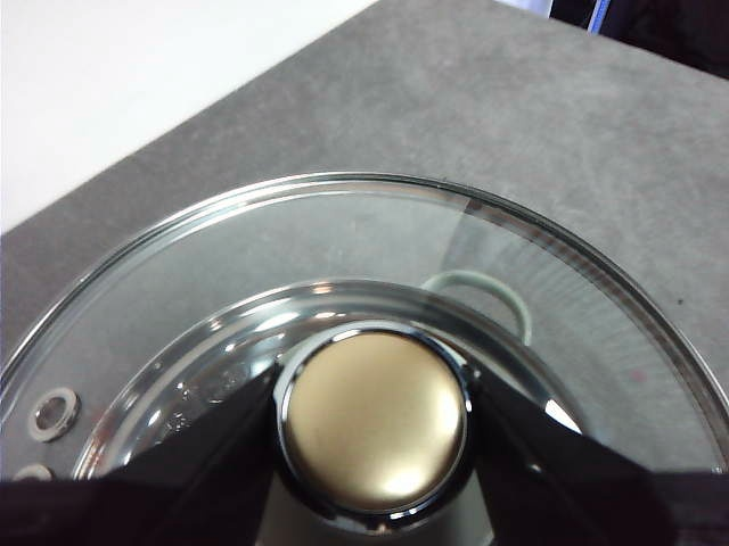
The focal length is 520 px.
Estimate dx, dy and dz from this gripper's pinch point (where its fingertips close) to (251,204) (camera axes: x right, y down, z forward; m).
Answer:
(-0.049, -0.055, 0.076)

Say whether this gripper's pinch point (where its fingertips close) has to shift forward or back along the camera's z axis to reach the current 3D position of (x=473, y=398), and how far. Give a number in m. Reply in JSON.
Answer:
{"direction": "back", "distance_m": 0.021}

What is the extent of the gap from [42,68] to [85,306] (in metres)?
0.363

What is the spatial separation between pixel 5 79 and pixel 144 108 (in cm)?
13.9

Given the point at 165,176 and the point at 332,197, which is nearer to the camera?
the point at 332,197

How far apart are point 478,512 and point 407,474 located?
0.043 meters

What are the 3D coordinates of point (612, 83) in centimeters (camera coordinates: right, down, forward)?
(29.6, -23.6, 64.3)

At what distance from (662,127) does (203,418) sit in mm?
641

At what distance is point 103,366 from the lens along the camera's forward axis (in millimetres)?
184

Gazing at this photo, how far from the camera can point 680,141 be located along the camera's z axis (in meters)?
0.578

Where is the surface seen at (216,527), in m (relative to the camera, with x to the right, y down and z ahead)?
(-0.026, 0.042, 0.086)

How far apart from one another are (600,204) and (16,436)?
50.7 cm

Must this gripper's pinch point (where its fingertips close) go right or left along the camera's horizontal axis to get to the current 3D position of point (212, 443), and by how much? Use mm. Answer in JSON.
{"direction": "left", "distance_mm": 27}

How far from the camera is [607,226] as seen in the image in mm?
502

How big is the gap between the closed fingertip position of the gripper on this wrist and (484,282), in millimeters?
117

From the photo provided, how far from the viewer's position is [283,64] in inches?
26.29

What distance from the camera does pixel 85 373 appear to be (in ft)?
0.594

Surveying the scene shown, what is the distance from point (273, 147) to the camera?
0.569 m

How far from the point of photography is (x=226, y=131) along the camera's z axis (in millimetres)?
585

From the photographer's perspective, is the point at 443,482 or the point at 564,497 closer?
the point at 564,497

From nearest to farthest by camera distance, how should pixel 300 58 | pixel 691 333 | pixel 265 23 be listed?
1. pixel 691 333
2. pixel 265 23
3. pixel 300 58

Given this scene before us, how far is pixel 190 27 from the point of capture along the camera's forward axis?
21.21 inches

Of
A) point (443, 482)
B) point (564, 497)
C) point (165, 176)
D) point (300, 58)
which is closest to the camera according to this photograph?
point (564, 497)

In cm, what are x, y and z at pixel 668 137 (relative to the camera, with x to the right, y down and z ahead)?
(33.0, -15.3, 58.2)

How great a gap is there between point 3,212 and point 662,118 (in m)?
0.696

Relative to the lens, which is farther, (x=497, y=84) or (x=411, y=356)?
(x=497, y=84)

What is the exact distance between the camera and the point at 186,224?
0.199 m
